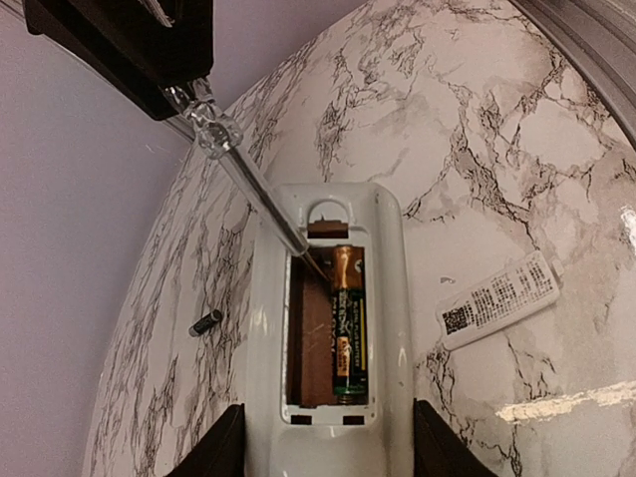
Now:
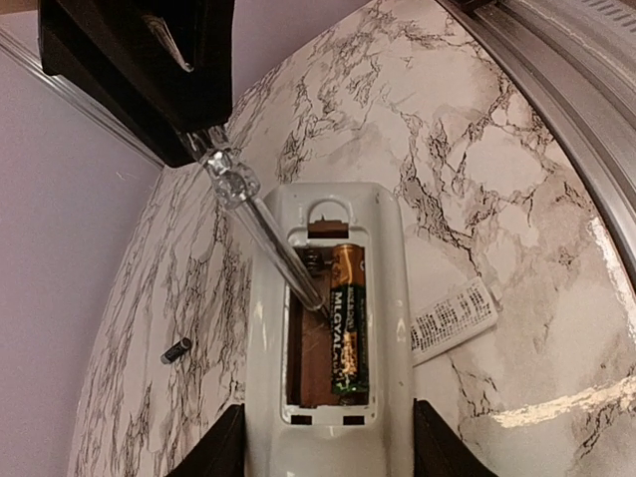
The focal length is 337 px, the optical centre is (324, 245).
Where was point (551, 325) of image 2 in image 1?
[612, 305]
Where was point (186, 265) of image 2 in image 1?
[218, 236]
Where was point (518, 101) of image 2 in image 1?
[572, 76]
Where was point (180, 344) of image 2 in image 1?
[210, 316]
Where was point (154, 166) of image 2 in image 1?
[184, 139]
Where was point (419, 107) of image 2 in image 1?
[467, 78]
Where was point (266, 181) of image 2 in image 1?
[305, 152]
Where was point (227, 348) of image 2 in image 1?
hidden
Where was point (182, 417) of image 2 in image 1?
[210, 392]
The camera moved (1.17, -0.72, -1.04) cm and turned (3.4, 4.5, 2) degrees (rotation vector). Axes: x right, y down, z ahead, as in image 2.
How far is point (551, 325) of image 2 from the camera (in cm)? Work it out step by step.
Match in image 1: (612, 305)
Lens distortion: too large to triangulate
Depth by eye ≈ 11.2 cm
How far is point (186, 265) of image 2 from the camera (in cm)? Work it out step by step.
Match in image 1: (218, 236)
Lens distortion: too large to triangulate
Depth by eye ≈ 36.4 cm
